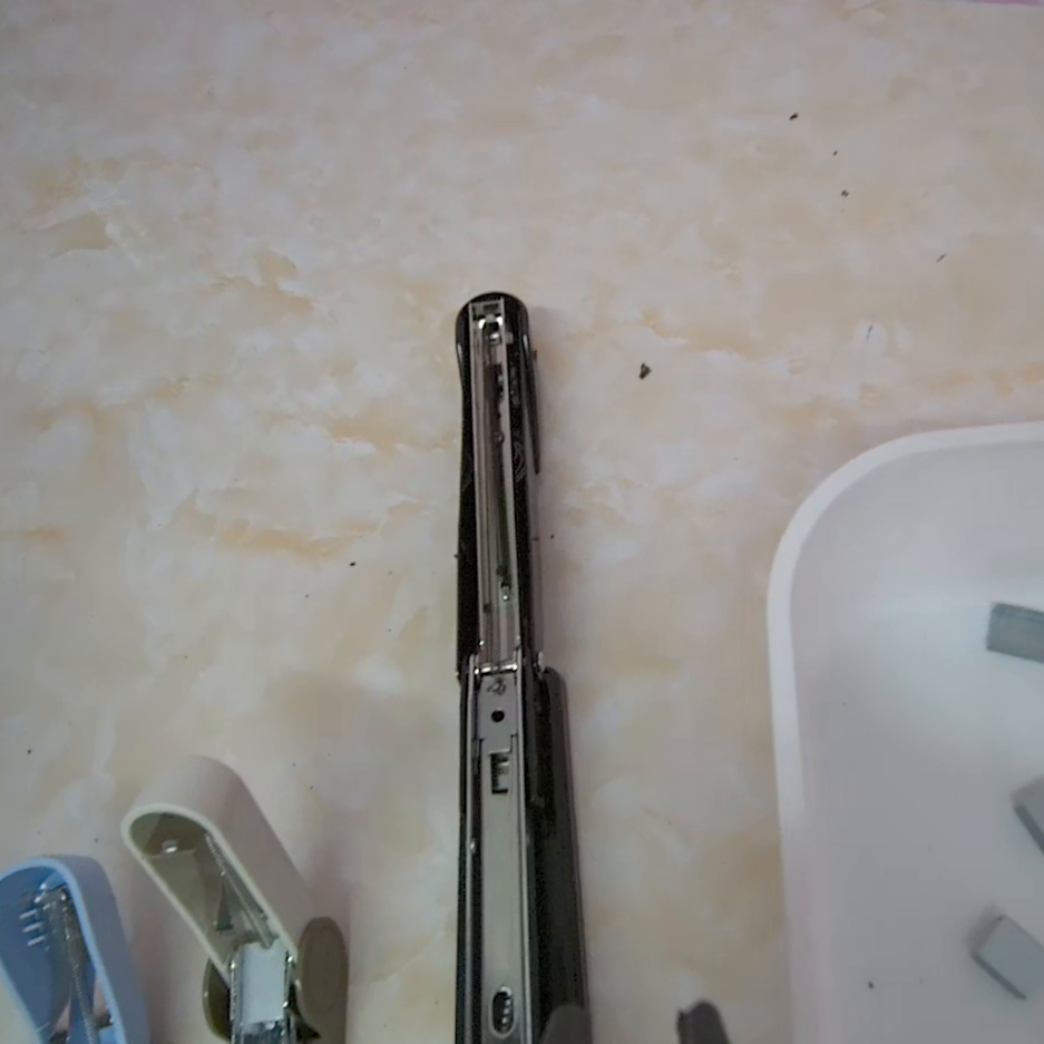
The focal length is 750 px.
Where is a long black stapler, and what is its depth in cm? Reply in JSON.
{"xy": [500, 670], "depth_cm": 21.7}
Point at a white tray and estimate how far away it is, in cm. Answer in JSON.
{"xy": [782, 645], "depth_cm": 16.9}
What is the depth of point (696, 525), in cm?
26.2
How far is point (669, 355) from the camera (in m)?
0.296
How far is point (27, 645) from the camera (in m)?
0.271
